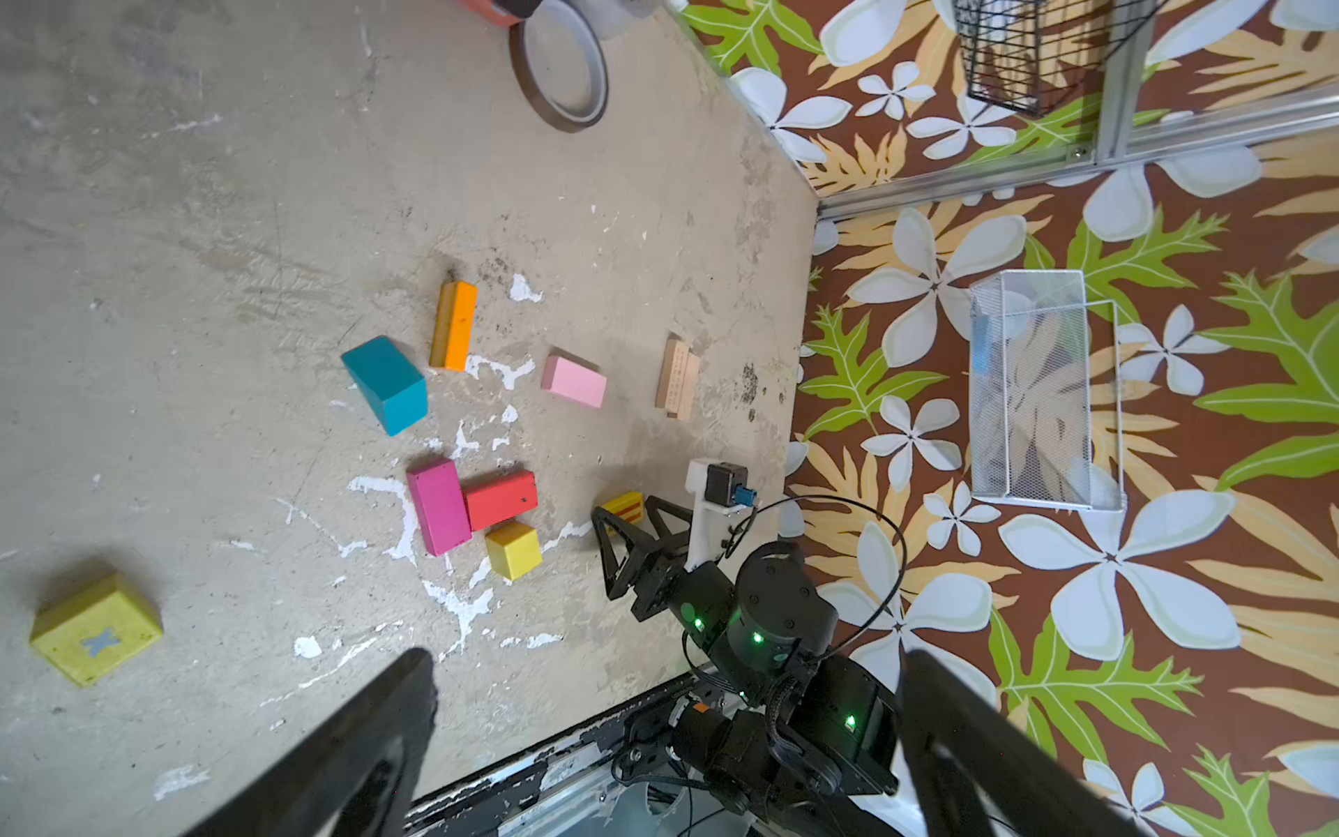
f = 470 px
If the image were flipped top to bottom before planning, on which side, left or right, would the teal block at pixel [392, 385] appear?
left

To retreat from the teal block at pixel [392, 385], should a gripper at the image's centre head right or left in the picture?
right

